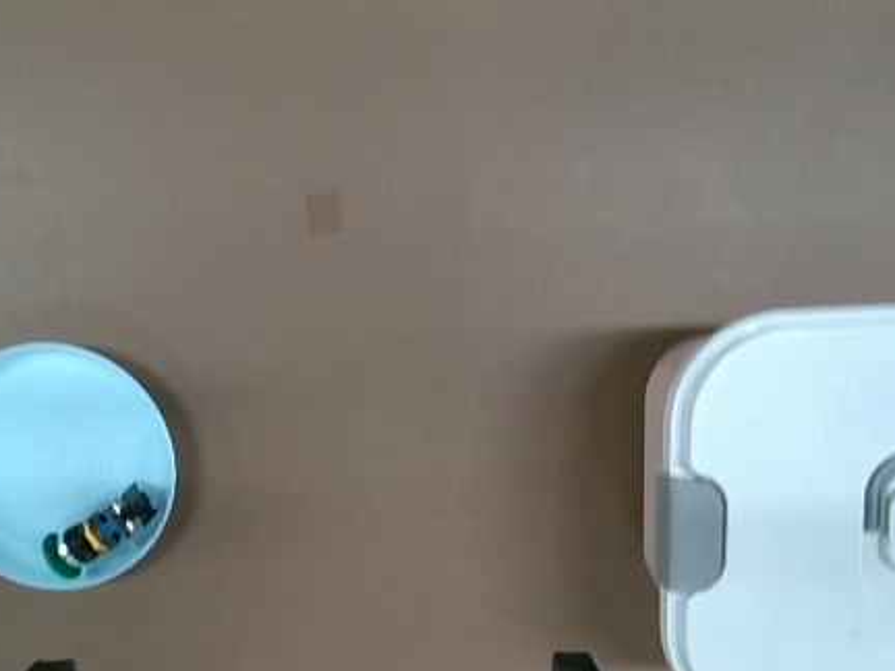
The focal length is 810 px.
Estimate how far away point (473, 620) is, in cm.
60.7
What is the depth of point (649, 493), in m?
0.538
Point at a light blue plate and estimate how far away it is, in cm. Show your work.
Pixel: (44, 431)
Edge pixels: (52, 344), (52, 589)
Apparent size = 589 − 344 = 245 px
Physical size ≈ 18.2 cm
Distance = focal length × physical size / apparent size = 810 × 18.2 / 245 = 60.2 cm
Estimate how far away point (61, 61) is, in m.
0.571
